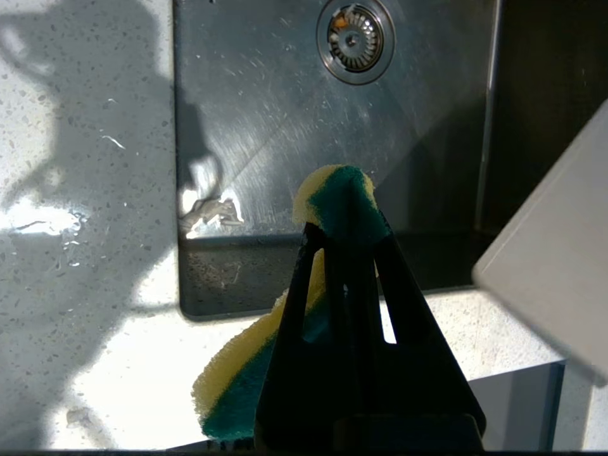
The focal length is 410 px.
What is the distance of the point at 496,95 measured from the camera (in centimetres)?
60.1

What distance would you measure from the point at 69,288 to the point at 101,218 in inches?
2.02

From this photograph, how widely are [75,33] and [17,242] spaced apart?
0.136 metres

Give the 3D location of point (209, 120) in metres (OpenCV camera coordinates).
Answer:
(-0.112, -0.129, 0.493)

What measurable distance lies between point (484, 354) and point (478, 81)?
418mm

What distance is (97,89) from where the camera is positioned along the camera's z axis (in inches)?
10.39

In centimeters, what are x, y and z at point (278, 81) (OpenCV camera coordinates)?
(-3.2, -18.4, 51.9)

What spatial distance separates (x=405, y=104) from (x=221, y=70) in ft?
0.849

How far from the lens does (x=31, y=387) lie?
10.71 inches

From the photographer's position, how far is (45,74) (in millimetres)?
253

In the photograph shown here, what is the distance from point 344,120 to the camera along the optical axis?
0.553 meters

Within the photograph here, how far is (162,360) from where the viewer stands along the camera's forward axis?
0.982 feet

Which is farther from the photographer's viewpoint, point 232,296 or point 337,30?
point 337,30

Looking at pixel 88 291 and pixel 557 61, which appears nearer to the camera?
pixel 88 291

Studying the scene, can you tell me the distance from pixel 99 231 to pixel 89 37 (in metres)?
0.124

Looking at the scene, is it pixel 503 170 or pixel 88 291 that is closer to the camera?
pixel 88 291

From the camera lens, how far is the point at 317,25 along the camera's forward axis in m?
0.535

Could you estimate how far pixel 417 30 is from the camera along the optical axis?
1.927ft

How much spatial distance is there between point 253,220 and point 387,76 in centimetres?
27.5

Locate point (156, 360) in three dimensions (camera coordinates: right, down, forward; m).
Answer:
(-0.108, 0.097, 0.298)

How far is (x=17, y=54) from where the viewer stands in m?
0.248
